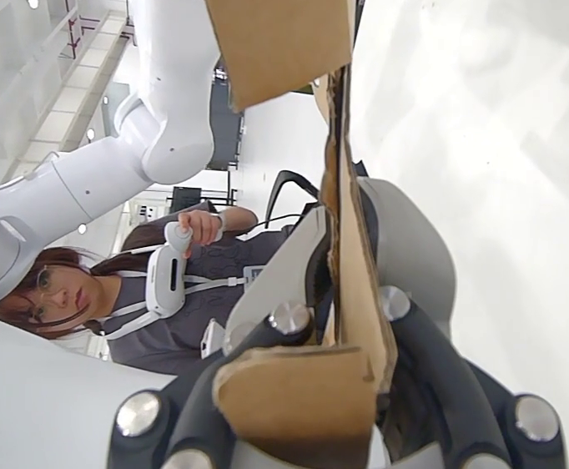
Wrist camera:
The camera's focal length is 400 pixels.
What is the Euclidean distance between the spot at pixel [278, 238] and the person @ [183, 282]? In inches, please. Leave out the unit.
9.4
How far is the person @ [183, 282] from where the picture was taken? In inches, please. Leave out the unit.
37.9
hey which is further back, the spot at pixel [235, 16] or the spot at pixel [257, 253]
spot at pixel [257, 253]
